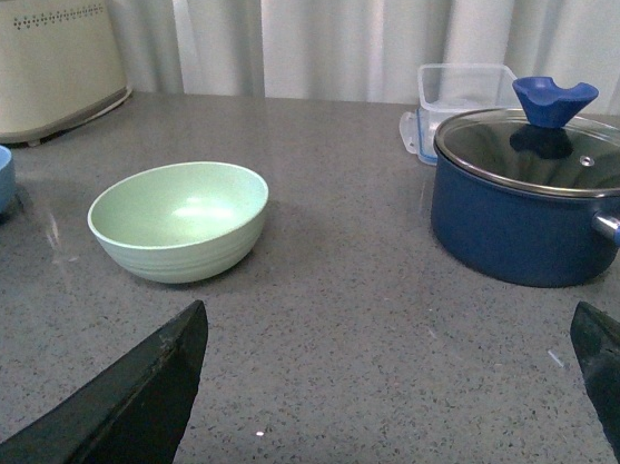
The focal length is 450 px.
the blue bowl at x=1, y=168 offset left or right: 32 cm left
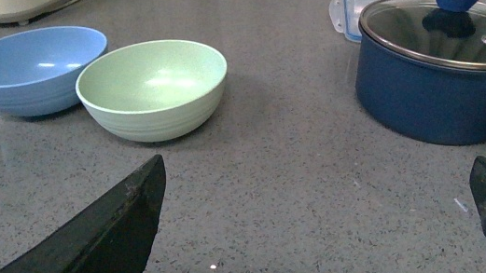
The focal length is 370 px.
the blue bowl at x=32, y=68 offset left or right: 30 cm left
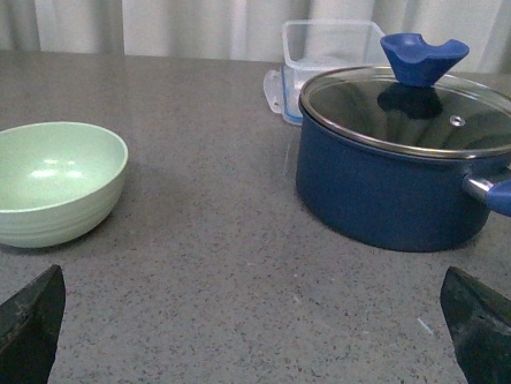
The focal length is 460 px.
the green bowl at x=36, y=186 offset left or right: 16 cm left
